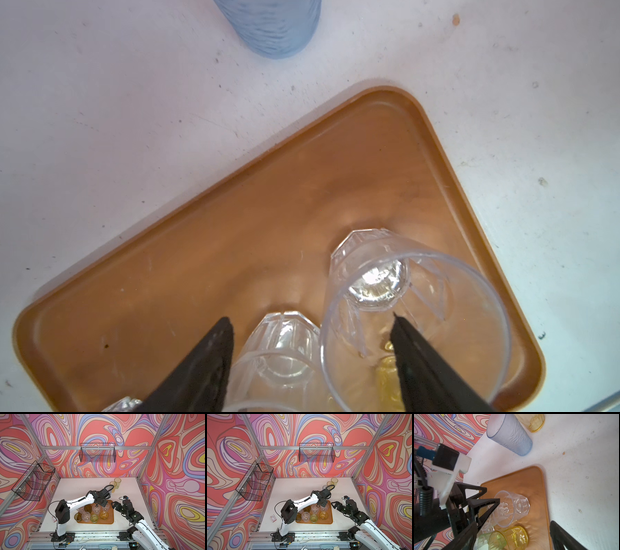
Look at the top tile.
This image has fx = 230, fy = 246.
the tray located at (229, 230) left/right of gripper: left
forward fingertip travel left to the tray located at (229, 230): 10.1 cm
